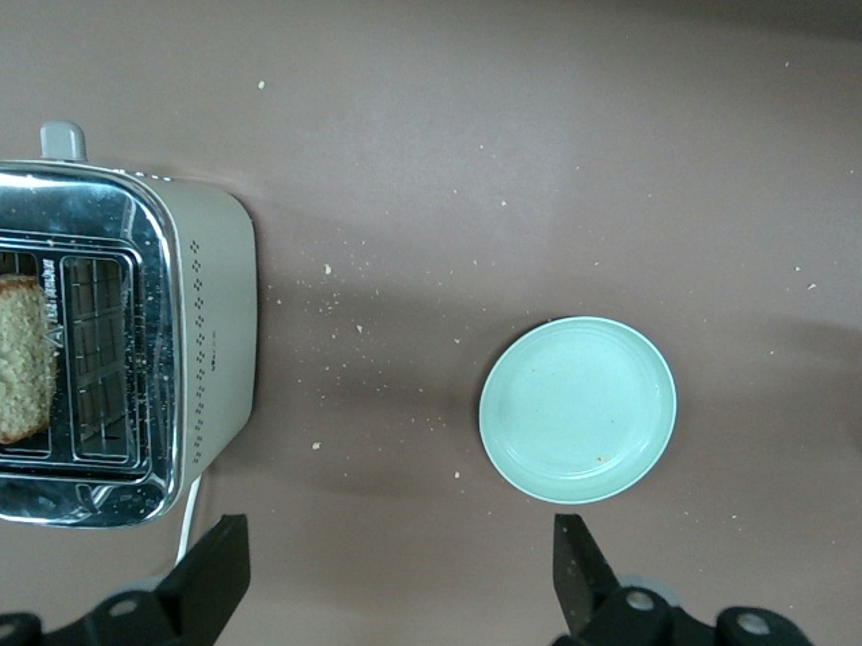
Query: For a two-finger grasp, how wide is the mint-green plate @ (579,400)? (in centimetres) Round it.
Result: 20 centimetres
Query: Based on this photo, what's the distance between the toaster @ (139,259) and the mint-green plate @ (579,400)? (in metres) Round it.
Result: 0.41 metres
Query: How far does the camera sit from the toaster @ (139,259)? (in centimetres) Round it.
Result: 32 centimetres
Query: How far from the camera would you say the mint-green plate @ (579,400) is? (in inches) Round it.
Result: 21 inches
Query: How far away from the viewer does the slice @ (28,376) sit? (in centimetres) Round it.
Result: 34 centimetres
